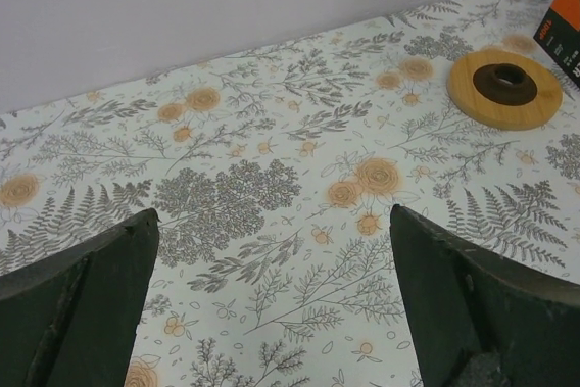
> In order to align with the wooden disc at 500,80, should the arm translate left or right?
right
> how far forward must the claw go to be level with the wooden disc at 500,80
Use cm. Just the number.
29.1
